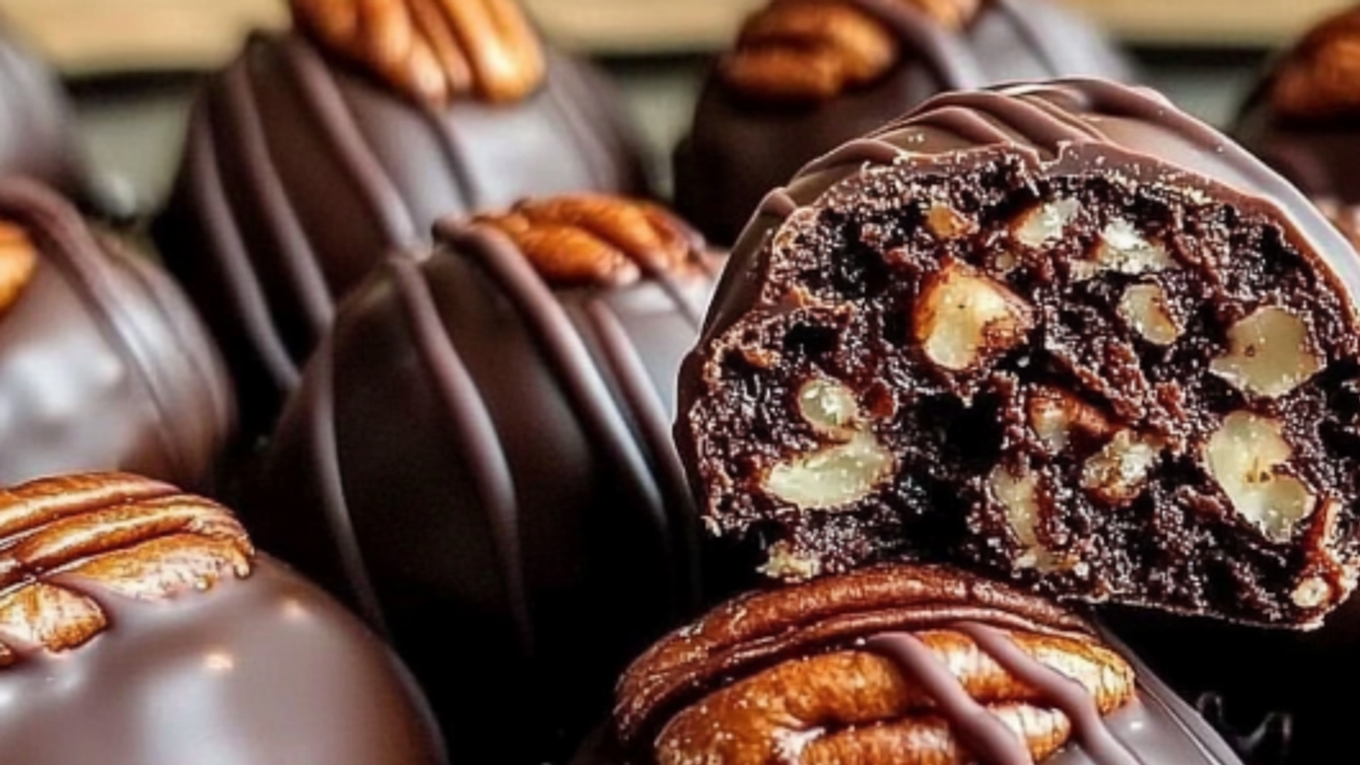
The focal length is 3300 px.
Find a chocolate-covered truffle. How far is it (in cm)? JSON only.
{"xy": [1048, 365], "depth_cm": 16.2}
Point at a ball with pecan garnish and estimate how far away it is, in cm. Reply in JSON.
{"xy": [501, 468], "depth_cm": 17.7}
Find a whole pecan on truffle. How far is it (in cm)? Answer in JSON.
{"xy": [853, 691], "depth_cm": 15.0}
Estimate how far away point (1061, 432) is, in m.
0.163
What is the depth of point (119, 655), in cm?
15.2
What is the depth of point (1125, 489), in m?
0.164
